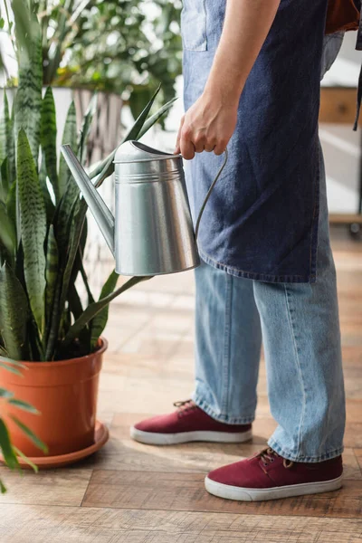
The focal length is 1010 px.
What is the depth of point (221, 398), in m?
2.411
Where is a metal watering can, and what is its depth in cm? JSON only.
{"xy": [144, 210], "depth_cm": 194.2}
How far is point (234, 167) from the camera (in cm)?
206.5
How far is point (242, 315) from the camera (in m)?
2.368
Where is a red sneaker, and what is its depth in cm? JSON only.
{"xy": [273, 479], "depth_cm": 217.2}
